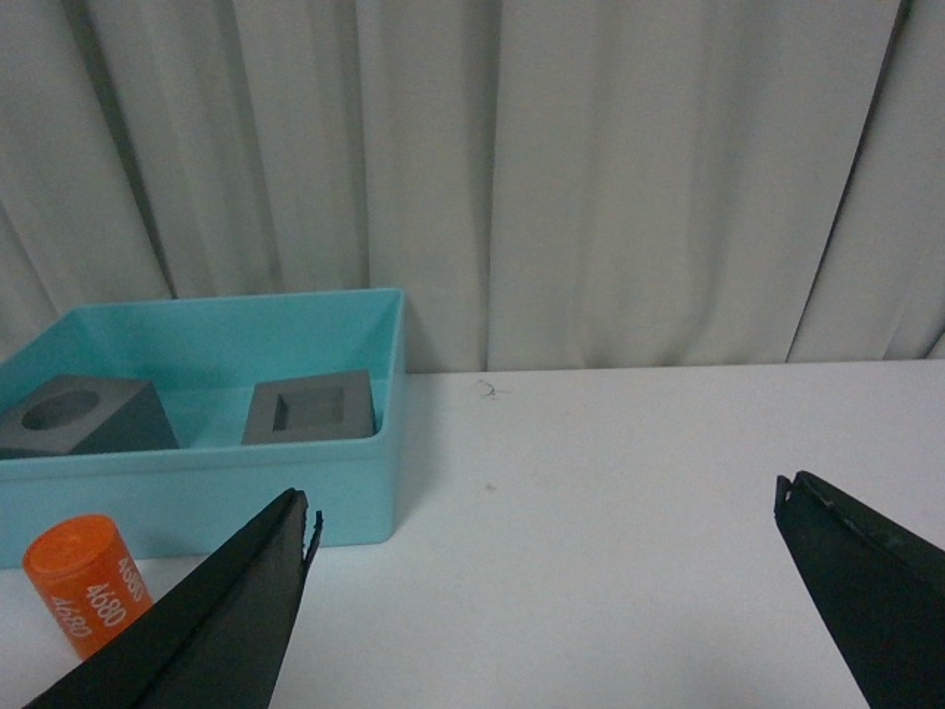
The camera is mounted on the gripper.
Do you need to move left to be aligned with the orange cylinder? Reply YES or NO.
YES
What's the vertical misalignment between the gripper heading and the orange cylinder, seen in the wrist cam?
In the gripper's frame, the orange cylinder sits relative to its pointing line, up or down, at 18.4 centimetres down.
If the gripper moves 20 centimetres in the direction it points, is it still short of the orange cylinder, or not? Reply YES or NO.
NO
